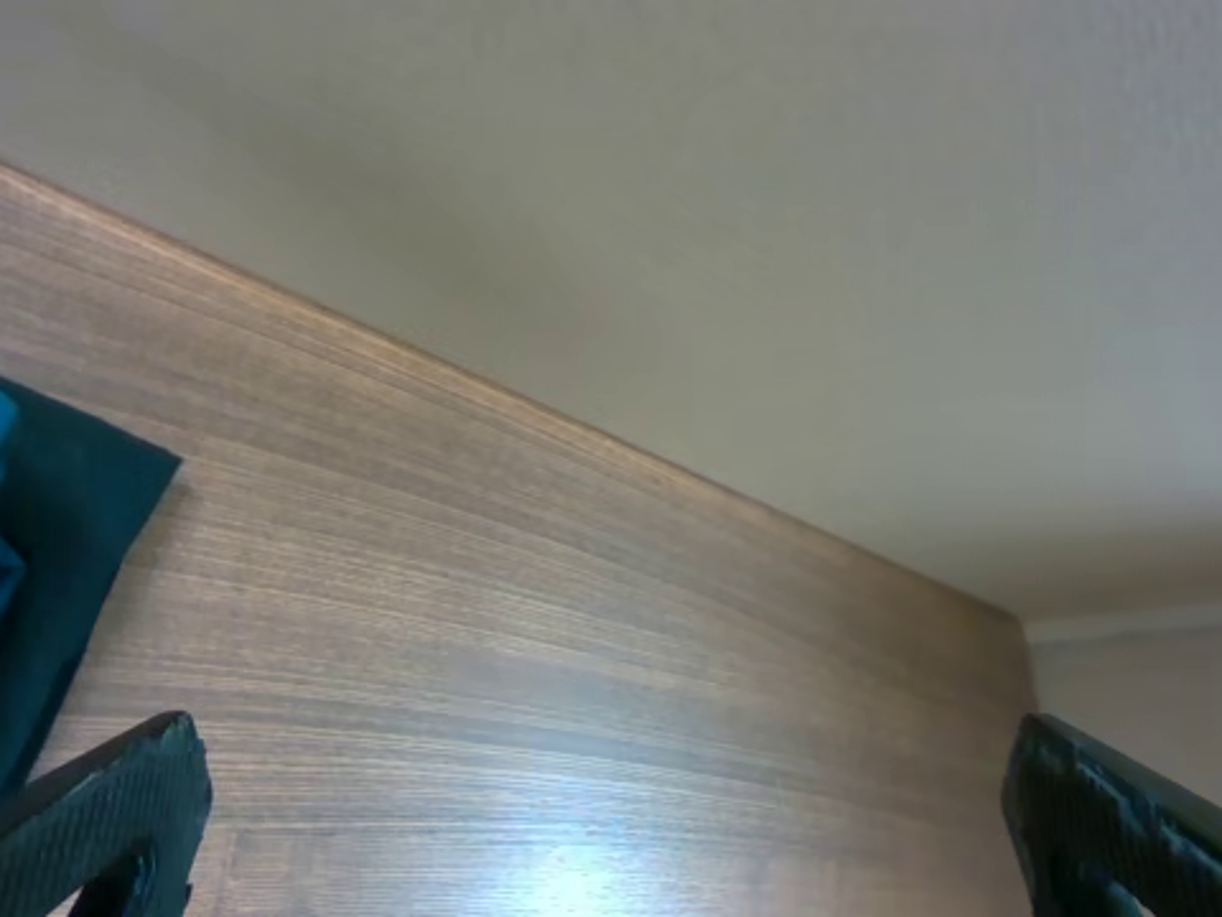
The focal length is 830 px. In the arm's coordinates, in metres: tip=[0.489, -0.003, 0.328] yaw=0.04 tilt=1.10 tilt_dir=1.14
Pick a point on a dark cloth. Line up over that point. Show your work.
Dark cloth: pixel (77, 520)
Spot straight below the gripper: (32, 825)
Offset right in the picture ≈ -0.023 m, ignoring height (the point only appears right of the landing spot because of the viewpoint)
Offset up in the picture ≈ 0.106 m
Picture right, in the arm's axes = (cos(yaw), sin(yaw)) = (cos(0.04), sin(0.04)) = (0.999, 0.040)
Picture up, in the arm's axes = (-sin(yaw), cos(yaw)) = (-0.040, 0.999)
Move = offset right × picture right + offset up × picture up = -0.023 × (0.999, 0.040) + 0.106 × (-0.040, 0.999) = (-0.027, 0.105) m
Target = tip + move = (0.489, -0.003) + (-0.027, 0.105) = (0.462, 0.102) m
Length of the move = √((-0.027)² + 0.105²) = 0.108 m
Lined up to begin with (within 0.02 m)? 0.108 ≥ 0.02, so no
